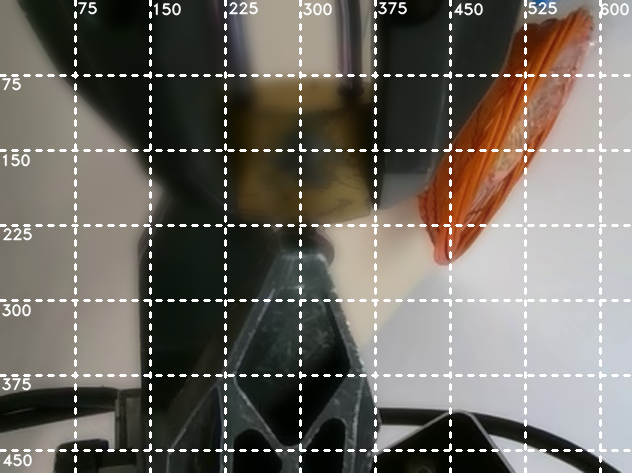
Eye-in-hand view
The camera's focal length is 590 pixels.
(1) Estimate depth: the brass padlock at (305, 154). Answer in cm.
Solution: 8.9
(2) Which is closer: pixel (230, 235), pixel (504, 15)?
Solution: pixel (504, 15)
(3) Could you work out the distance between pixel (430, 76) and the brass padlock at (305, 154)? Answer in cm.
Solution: 3.0
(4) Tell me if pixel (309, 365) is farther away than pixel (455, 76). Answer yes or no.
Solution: Yes.
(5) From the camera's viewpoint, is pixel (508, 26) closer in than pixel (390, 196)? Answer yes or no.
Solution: Yes.
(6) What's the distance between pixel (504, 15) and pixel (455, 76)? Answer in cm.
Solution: 0.8
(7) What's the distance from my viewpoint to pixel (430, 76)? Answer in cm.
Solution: 6.3
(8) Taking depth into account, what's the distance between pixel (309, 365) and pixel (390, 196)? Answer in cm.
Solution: 2.9
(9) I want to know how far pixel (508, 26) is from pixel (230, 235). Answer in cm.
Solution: 7.2
